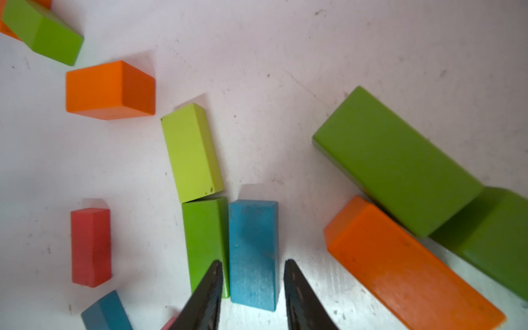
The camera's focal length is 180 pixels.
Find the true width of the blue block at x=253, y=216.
approximately 3.2cm

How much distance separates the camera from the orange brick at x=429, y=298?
approximately 7.6cm

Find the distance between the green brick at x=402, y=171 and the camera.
approximately 7.8cm

